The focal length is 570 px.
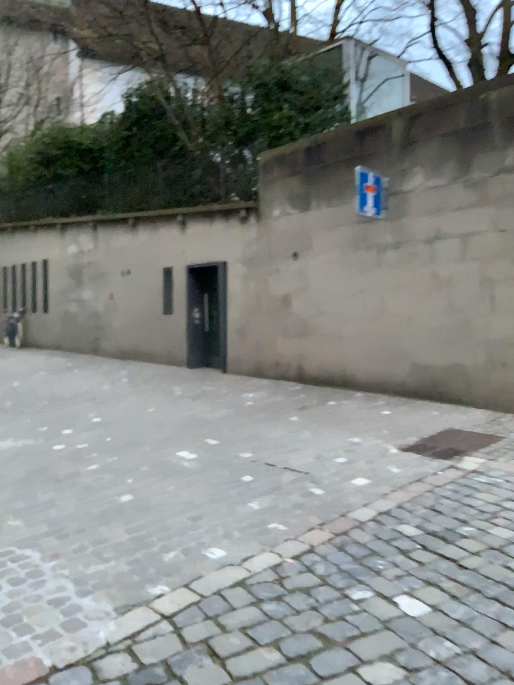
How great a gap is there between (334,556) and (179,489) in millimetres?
1318

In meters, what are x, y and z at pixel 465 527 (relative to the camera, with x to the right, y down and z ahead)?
(1.15, 1.06, 3.13)

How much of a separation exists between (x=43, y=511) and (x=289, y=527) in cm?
154

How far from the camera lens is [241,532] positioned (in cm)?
311

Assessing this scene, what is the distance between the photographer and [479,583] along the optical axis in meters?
2.53

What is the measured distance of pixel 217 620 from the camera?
2.29 m

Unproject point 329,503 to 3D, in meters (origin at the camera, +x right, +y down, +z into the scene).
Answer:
(0.45, 1.04, 3.52)

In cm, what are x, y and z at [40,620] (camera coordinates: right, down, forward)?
(-88, 116, 232)

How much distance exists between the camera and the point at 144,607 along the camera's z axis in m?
2.40

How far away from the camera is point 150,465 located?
4363mm

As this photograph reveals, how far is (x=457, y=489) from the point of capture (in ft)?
12.1

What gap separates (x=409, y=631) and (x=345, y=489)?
1.55 meters

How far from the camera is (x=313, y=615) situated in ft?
7.61

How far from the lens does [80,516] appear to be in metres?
3.40

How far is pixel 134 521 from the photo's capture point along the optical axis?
10.8 feet
